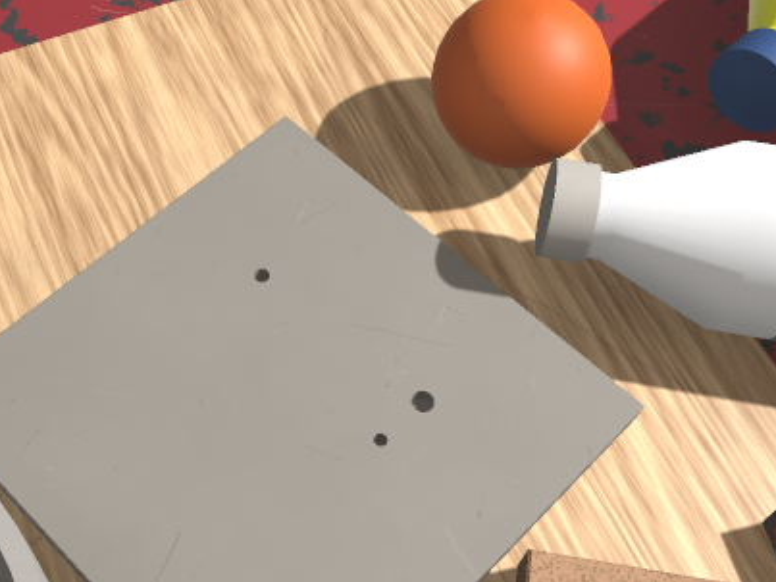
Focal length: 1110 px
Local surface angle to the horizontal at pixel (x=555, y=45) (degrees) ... 22 degrees
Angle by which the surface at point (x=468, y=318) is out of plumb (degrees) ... 90 degrees
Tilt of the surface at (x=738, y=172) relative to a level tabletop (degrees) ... 25 degrees
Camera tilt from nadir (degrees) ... 31 degrees
